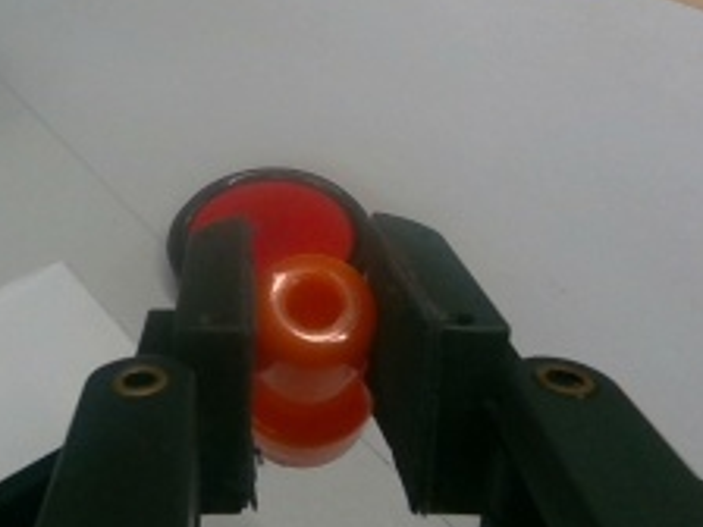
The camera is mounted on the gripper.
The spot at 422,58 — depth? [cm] 32.9 centimetres
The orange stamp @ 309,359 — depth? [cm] 8.9 centimetres
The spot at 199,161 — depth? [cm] 27.1 centimetres
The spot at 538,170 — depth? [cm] 27.3 centimetres
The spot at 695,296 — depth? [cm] 23.2 centimetres
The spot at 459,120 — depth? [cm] 29.5 centimetres
